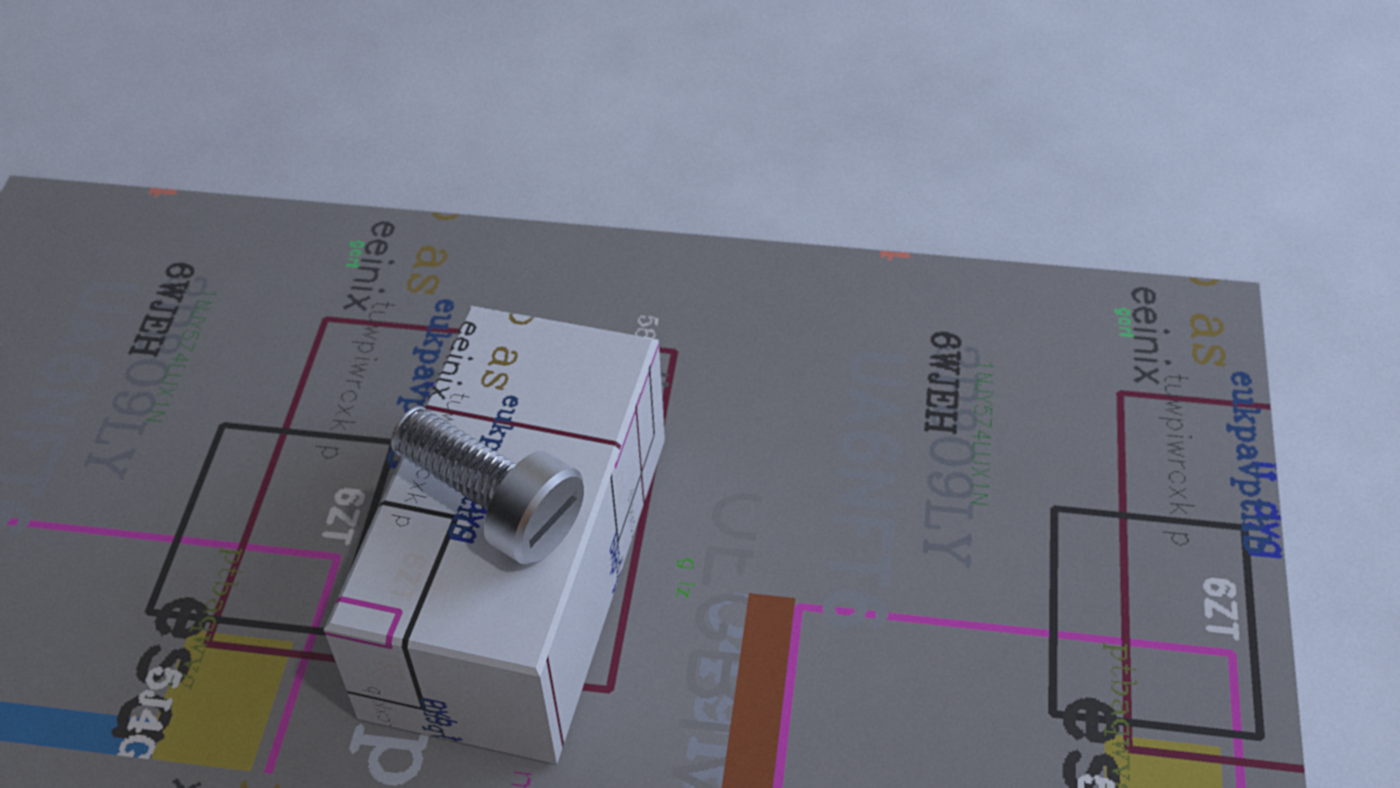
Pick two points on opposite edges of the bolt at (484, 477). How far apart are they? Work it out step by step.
True span ≈ 2.9 cm
Edges: (396, 424), (569, 529)
Apparent span = √((569 − 396)² + (529 − 424)²) = 202 px
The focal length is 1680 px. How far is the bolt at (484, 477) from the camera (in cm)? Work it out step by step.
Distance = focal length × true span / apparent span = 1680 × 2.9 / 202 = 24.1 cm
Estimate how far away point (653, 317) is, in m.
0.304
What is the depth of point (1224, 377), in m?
0.292
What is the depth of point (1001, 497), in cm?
27.8
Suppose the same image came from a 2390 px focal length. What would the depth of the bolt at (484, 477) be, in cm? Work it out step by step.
Distance = focal length × true span / apparent span = 2390 × 2.9 / 202 = 34.3 cm
